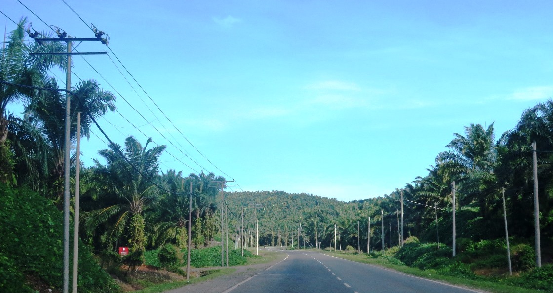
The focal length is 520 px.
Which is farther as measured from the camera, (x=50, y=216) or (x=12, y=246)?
(x=50, y=216)

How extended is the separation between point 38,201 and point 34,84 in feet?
19.7

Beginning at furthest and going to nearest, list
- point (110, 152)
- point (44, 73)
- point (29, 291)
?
point (110, 152)
point (44, 73)
point (29, 291)

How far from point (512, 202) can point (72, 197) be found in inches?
1363

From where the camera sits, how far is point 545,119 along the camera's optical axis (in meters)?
37.1

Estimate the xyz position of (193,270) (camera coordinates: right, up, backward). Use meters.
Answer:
(-8.08, -12.05, -49.96)

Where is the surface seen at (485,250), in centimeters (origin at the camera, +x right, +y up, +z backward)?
(1662, -829, -4117)

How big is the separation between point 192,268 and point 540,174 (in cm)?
3586

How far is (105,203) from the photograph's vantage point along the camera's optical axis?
146 ft

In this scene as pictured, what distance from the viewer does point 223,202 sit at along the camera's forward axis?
52.5m

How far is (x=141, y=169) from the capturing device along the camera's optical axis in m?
38.3

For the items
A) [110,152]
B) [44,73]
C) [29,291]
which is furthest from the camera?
[110,152]

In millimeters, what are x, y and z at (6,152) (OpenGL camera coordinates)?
(-11703, -270, -22411)

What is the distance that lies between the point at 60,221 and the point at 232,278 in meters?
12.2

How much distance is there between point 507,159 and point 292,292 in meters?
24.5

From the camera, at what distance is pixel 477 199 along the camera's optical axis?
2208 inches

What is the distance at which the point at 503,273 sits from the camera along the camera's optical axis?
33035mm

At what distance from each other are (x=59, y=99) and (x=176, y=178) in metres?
26.0

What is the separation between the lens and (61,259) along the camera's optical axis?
2012cm

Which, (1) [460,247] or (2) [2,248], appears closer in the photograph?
(2) [2,248]

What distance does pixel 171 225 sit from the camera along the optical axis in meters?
54.0

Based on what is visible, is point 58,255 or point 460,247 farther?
point 460,247

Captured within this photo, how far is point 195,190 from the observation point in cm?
5765
